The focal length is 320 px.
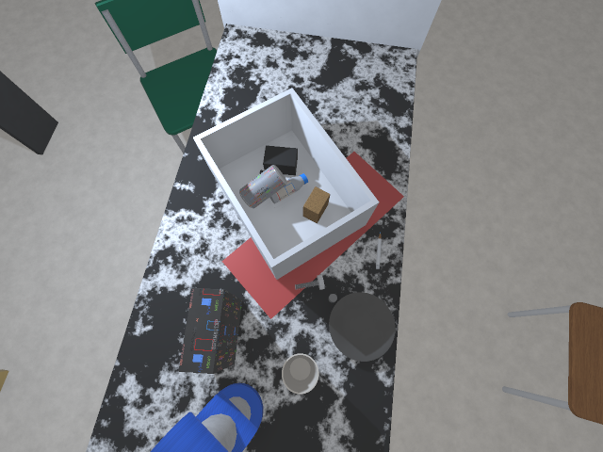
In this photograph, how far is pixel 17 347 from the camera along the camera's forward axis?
170.0 cm

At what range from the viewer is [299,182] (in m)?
0.938

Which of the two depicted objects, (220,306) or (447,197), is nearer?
(220,306)

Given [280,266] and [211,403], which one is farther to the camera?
[280,266]

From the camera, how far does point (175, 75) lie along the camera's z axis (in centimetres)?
170.2

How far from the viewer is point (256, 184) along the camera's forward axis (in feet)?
2.840

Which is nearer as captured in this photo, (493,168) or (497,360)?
(497,360)

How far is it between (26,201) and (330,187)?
6.598ft

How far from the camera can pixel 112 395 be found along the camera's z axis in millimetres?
796

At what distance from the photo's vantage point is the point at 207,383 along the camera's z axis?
2.642ft

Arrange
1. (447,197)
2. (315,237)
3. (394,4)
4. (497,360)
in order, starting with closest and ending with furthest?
(315,237)
(394,4)
(497,360)
(447,197)

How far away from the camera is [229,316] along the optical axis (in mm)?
726

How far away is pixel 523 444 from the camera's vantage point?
1.571 meters

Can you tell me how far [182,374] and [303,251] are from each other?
43.5cm

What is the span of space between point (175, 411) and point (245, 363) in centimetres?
19.5

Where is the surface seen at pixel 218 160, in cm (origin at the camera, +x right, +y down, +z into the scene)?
(-24.6, -19.3, 95.5)

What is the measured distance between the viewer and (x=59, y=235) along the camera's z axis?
189.7 cm

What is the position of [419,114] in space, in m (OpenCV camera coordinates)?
(0.795, -0.751, 2.182)

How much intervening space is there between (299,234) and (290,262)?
0.488 ft

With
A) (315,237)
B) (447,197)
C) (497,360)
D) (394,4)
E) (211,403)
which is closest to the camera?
(211,403)

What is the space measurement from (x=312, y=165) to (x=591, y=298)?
1.857 metres

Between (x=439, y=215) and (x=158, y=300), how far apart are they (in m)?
1.646

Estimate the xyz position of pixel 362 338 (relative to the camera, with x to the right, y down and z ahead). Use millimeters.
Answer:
(157, 291, 837)
